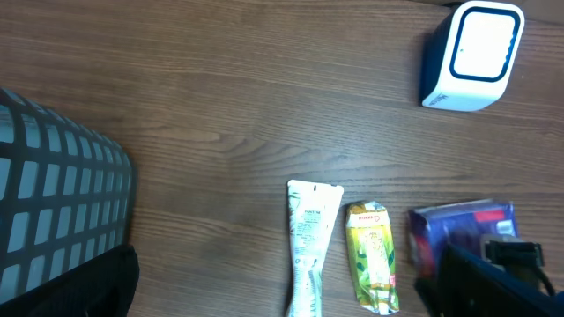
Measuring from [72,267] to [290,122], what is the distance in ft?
0.991

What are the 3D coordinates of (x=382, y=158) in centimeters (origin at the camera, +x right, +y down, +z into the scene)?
(14.3, -0.2, 41.7)

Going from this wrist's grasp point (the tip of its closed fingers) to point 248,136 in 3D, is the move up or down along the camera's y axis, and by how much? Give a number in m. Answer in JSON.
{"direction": "up", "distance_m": 0.068}

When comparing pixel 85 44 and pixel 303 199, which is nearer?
pixel 303 199

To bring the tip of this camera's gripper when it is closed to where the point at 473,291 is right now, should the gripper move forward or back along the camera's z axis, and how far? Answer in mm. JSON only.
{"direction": "back", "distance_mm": 24}

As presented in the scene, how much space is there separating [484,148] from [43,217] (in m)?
0.527

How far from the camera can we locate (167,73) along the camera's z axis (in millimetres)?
429

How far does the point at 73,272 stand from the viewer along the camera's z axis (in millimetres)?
73

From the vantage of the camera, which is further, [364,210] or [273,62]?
[273,62]

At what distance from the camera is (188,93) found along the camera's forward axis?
42.6 centimetres

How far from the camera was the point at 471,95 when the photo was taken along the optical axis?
36.9 cm

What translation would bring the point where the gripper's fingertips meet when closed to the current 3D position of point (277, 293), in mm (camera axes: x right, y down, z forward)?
(-8, 153, 304)

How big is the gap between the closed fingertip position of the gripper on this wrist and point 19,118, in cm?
22.2

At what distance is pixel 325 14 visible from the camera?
17.21 inches

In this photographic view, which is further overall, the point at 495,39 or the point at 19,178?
the point at 495,39

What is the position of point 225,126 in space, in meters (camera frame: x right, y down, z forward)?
(-0.086, -0.050, 0.421)

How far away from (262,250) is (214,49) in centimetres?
30.6

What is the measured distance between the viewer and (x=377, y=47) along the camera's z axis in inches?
17.02

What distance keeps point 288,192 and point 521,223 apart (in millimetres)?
340

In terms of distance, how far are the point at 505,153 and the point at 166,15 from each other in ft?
1.810

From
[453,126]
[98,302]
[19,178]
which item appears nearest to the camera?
[98,302]

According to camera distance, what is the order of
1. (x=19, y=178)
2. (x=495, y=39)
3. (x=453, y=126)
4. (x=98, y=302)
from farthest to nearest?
1. (x=453, y=126)
2. (x=495, y=39)
3. (x=19, y=178)
4. (x=98, y=302)

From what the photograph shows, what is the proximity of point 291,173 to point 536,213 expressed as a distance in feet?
1.181

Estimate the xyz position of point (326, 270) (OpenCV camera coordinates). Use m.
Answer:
(0.060, 0.156, 0.403)

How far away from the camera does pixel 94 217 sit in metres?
0.289

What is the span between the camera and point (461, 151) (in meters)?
0.418

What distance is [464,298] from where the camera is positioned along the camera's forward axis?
75 millimetres
